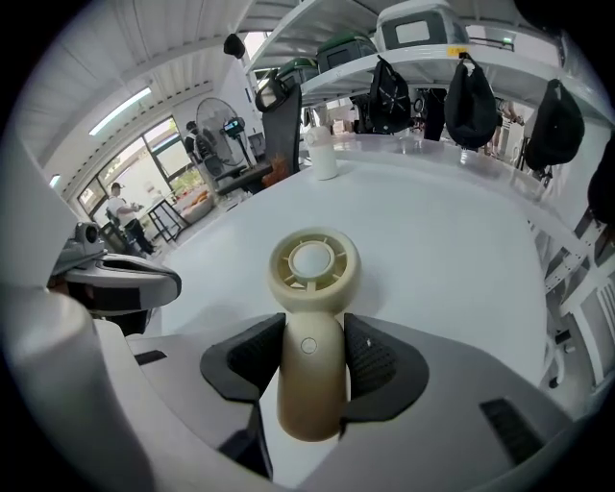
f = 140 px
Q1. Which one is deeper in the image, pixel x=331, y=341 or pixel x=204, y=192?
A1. Pixel x=204, y=192.

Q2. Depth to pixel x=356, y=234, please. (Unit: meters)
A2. 0.208 meters.

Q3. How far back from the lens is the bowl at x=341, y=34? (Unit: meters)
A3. Not visible.

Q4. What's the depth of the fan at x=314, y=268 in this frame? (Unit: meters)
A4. 0.100 meters.

